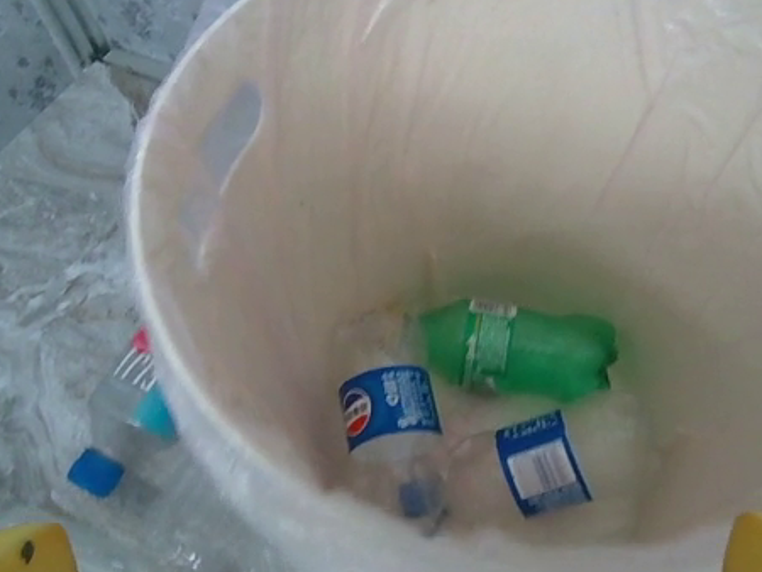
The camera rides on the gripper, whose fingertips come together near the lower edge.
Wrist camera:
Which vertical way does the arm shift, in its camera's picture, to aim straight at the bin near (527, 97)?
up
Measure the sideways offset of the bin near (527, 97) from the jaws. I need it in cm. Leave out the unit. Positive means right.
7.0
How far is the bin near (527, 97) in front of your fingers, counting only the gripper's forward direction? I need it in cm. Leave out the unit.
28.7
